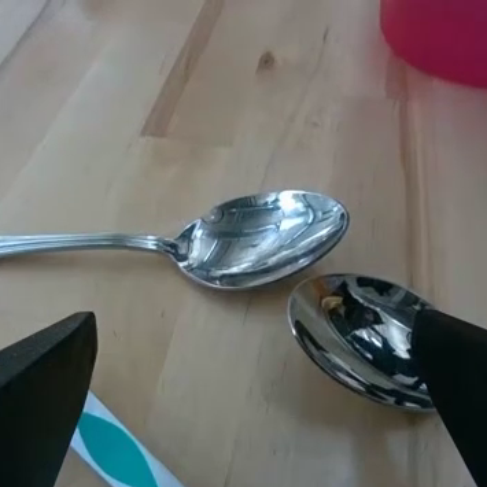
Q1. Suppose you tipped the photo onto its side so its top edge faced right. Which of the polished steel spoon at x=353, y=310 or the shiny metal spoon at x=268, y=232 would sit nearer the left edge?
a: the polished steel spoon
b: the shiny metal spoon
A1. a: the polished steel spoon

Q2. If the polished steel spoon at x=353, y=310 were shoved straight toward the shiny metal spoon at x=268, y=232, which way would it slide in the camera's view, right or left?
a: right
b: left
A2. b: left

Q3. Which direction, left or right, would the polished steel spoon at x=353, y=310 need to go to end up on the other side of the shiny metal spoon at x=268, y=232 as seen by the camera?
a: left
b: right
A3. a: left

